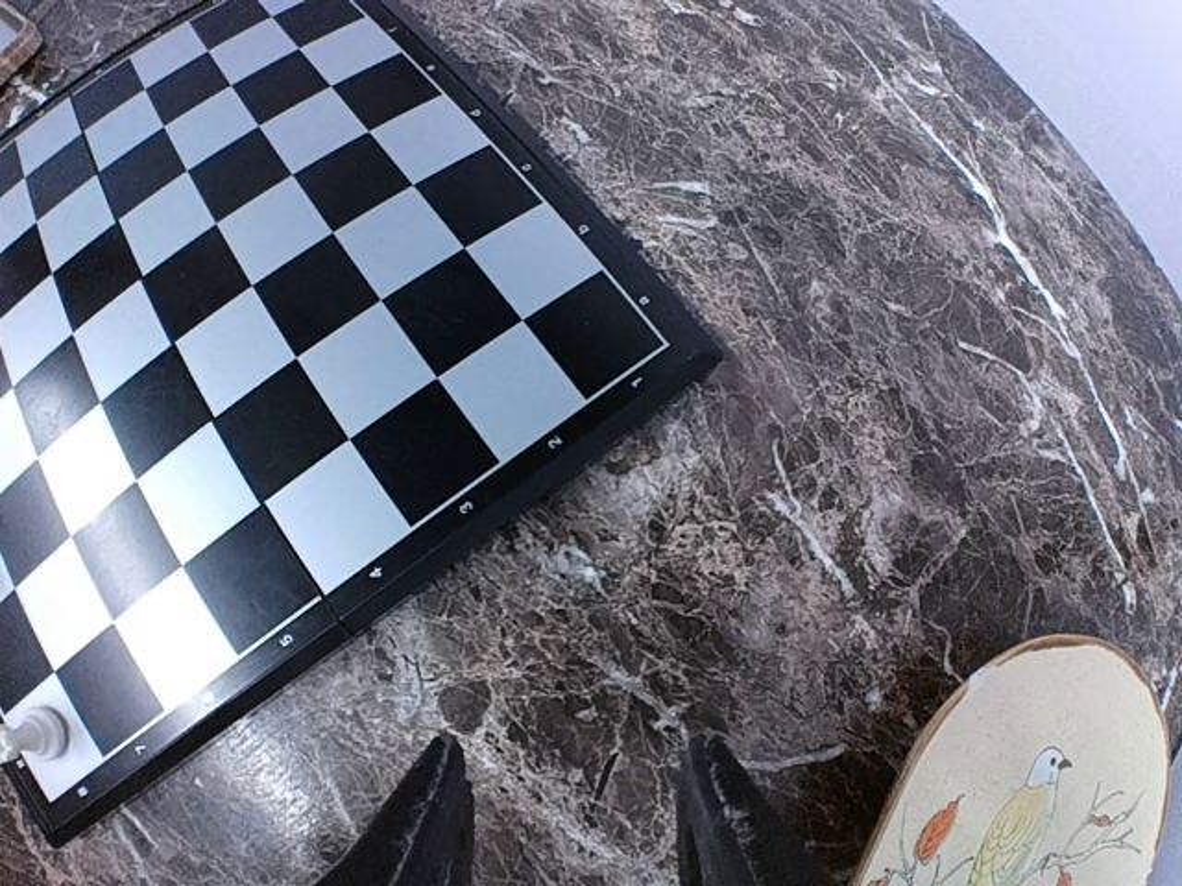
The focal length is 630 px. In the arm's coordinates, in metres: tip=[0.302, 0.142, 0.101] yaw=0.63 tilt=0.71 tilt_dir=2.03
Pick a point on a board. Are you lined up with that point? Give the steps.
Board: at (322, 322)
Where the gripper would land if lowered vertically: (531, 689)
Offset right in the picture: about -0.068 m
Offset up in the picture: about 0.109 m
Picture right, in the arm's axes = (cos(yaw), sin(yaw)) = (cos(0.63), sin(0.63)) = (0.808, 0.589)
Picture up, in the arm's axes = (-sin(yaw), cos(yaw)) = (-0.589, 0.808)
Move = offset right * picture right + offset up * picture up = -0.068 * (0.808, 0.589) + 0.109 * (-0.589, 0.808) = (-0.119, 0.048) m
New position = tip + move = (0.302, 0.142) + (-0.119, 0.048) = (0.183, 0.190) m
Distance to move = sqrt((-0.119)^2 + 0.048^2) = 0.128 m
Lined up (within 0.02 m)? 0.128 >= 0.02, so no
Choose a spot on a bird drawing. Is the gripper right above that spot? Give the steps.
Bird drawing: at (1020, 826)
Where the gripper would land if lowered vertically: (531, 689)
Offset right in the picture: about 0.193 m
Offset up in the picture: about -0.078 m
Picture right, in the arm's axes = (cos(yaw), sin(yaw)) = (cos(0.63), sin(0.63)) = (0.808, 0.589)
Picture up, in the arm's axes = (-sin(yaw), cos(yaw)) = (-0.589, 0.808)
Move = offset right * picture right + offset up * picture up = 0.193 * (0.808, 0.589) + (-0.078) * (-0.589, 0.808) = (0.202, 0.051) m
New position = tip + move = (0.302, 0.142) + (0.202, 0.051) = (0.504, 0.193) m
Distance to move = sqrt(0.202^2 + 0.051^2) = 0.208 m
Lined up (within 0.02 m)? 0.208 >= 0.02, so no
